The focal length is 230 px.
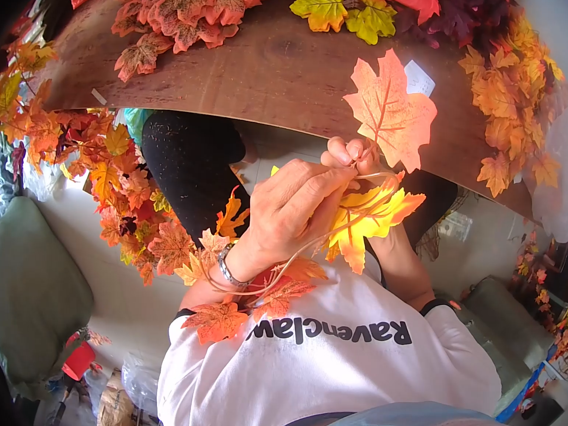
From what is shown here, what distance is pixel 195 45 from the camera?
257mm

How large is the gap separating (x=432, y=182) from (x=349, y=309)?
321 millimetres

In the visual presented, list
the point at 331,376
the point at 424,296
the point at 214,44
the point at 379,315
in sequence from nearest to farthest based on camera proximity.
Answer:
the point at 331,376
the point at 379,315
the point at 214,44
the point at 424,296

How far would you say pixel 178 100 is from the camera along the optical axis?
28.3 cm

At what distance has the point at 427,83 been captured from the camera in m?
0.296

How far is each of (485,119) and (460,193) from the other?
644 millimetres

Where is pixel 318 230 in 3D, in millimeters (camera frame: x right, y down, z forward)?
(30, 16, 197)

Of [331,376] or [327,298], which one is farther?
[327,298]

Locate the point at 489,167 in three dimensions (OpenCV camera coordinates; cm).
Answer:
(42.8, -9.9, 32.4)

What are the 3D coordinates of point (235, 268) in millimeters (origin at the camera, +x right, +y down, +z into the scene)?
(-55, 62, 250)

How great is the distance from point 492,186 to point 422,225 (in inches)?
7.52

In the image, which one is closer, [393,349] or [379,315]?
[393,349]

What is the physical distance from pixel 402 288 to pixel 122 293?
1.264 m

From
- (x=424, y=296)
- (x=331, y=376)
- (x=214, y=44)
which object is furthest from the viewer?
(x=424, y=296)

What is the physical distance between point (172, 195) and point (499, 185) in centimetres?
62.4

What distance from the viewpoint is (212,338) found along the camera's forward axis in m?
0.207

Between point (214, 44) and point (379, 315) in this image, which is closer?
point (379, 315)

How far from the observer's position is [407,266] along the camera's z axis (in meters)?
0.292

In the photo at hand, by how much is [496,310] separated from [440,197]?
94.1 centimetres

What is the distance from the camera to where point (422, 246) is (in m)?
0.915

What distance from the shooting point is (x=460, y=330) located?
0.607 ft

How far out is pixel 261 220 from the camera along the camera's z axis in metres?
0.176

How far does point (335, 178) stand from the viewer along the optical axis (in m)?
0.169
